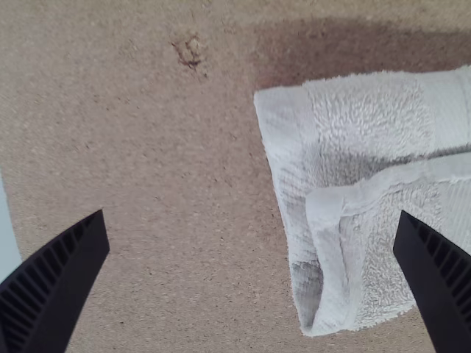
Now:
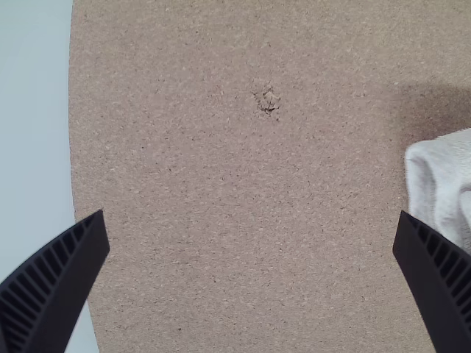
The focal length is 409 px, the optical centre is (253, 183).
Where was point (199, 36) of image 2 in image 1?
out of view
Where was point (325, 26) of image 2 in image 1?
out of view
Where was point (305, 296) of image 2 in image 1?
[258, 293]
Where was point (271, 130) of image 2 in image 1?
[199, 89]
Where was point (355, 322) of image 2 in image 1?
hidden
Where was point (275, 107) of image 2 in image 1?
[201, 59]
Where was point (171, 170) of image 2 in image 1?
[88, 147]
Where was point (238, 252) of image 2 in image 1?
[171, 241]
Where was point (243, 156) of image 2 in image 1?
[165, 125]
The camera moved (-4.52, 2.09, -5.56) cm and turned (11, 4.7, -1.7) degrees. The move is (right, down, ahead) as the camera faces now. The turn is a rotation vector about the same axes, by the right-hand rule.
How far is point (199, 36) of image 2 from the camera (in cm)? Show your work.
Match in image 1: out of view, so can't triangulate
Estimated depth ≈ 21.6 cm
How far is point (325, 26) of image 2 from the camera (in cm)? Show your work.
Match in image 1: out of view, so can't triangulate
Estimated depth ≈ 21.4 cm
